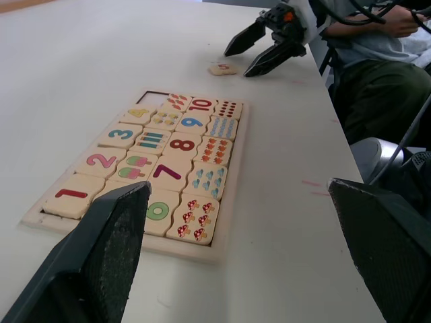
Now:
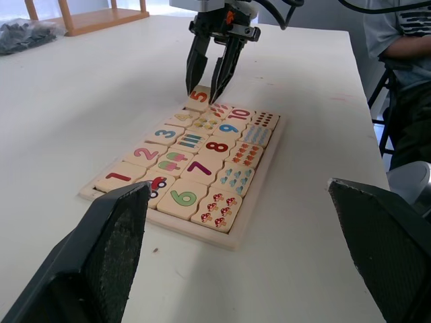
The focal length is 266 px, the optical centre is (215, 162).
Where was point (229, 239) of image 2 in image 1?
[213, 253]
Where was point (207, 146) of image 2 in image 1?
[171, 145]
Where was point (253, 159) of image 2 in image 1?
[223, 156]
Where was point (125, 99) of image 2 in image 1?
[67, 94]
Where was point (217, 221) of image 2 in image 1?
[196, 233]
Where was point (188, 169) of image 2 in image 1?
[154, 175]
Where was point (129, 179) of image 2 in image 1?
[85, 195]
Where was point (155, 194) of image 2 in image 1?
hidden
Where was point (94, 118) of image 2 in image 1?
[31, 120]
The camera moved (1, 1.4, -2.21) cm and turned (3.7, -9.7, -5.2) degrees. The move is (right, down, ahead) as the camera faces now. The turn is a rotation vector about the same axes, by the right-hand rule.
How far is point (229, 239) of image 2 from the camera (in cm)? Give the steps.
Same point in image 1: (213, 253)
Lens distortion: small
Corrected for the turn = (213, 253) rotated by (-3.7, 9.7, 5.2) degrees = (249, 275)
Shift in y = 275 - 239 = 36 px
Pixels from centre = 275 - 162 = 113 px
Depth = (focal length × move down - pixels from centre × move ahead) / shift = (266 × 1.4 - 113 × (-2.21)) / 36 = (372.4 - (-249.73)) / 36 = 622.13 / 36 = 17.3 cm
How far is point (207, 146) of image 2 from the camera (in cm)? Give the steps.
Same point in image 1: (171, 145)
Lens distortion: small
Corrected for the turn = (171, 145) rotated by (-3.7, 9.7, 5.2) degrees = (217, 160)
Shift in y = 160 - 146 = 14 px
Pixels from centre = 160 - 162 = -2 px
Depth = (focal length × move down - pixels from centre × move ahead) / shift = (266 × 1.4 - (-2) × (-2.21)) / 14 = (372.4 - 4.42) / 14 = 367.98 / 14 = 26.3 cm
